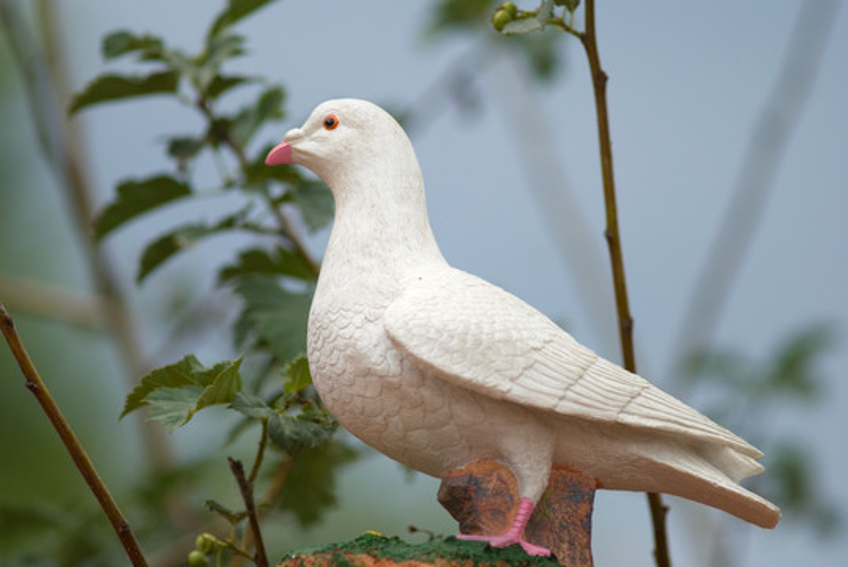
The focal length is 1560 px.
(1) longest dimension the white bird figurine
[centimeters]
Solution: 30.0
(2) I'm about to grab the white bird figurine. How wide is it? [centimeters]
Solution: 9.6
